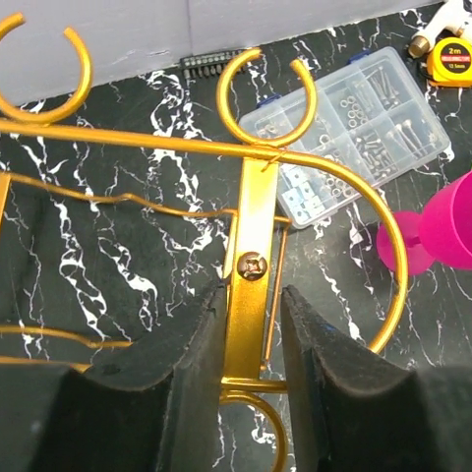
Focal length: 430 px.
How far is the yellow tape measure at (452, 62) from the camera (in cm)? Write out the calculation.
Actual span ≈ 6.0 cm
Edges: (452, 37), (452, 87)
Span in the image = 87 − 37 = 50 px
Depth = focal length × actual span / span in the image = 430 × 6.0 / 50 = 51.6 cm
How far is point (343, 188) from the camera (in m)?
0.469
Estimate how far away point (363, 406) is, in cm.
5.1
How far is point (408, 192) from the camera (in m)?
0.502
